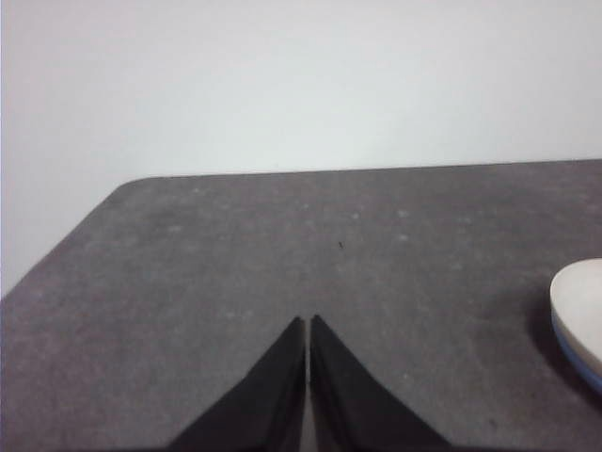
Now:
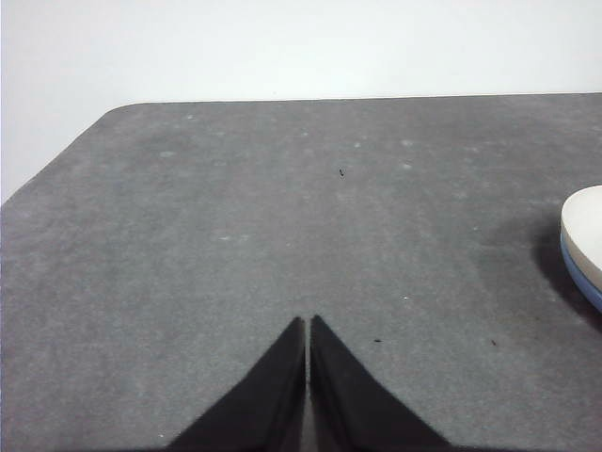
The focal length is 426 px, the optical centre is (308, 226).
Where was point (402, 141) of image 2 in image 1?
[398, 212]
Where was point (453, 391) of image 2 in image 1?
out of view
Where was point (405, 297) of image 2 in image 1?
[405, 374]
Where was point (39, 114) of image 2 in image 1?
[53, 189]
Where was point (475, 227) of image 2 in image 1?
[471, 300]
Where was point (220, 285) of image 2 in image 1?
[225, 365]
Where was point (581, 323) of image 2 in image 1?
[577, 400]
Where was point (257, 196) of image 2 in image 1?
[260, 270]
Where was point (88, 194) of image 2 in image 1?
[99, 271]
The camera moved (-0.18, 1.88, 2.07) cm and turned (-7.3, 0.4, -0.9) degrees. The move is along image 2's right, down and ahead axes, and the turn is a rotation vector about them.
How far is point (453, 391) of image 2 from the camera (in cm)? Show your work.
Match in image 1: out of view, so can't triangulate
Estimated depth ≈ 24.0 cm
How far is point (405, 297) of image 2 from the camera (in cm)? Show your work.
Match in image 1: (405, 374)
Lens distortion: small
Without the rotation = (405, 374) rotated by (7.3, -0.4, 0.9) degrees = (397, 317)
Disparity in y = 317 - 297 = 20 px
Pixels from centre = 317 - 226 = 91 px
Depth = (focal length · move down - pixels from centre · move ahead) / disparity = (426 · 1.88 - 91 · 2.07) / 20 = (800.88 - 188.37) / 20 = 612.51 / 20 = 30.6 cm
